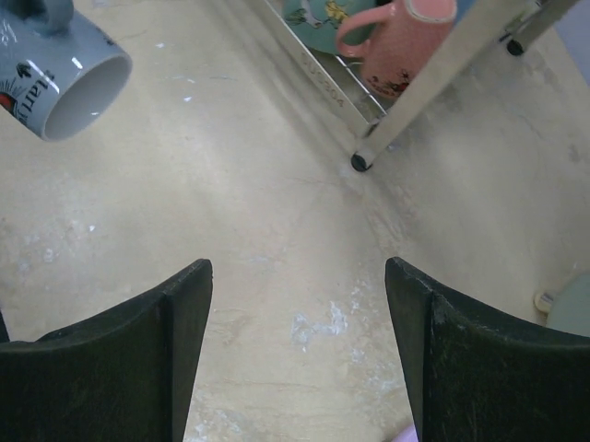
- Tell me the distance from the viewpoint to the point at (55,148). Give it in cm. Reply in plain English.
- The distance from the camera to the point at (55,148) is 36.1 cm.
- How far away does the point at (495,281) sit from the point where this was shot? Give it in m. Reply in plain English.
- The point at (495,281) appears at a camera distance of 0.389 m.
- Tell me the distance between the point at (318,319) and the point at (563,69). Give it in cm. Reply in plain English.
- distance from the point at (318,319) to the point at (563,69) is roughly 44.2 cm
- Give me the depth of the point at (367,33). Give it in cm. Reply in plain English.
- The point at (367,33) appears at a camera distance of 32.3 cm.
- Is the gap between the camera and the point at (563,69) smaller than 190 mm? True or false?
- False
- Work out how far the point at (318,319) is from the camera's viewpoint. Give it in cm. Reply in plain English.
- The depth of the point at (318,319) is 36.0 cm.
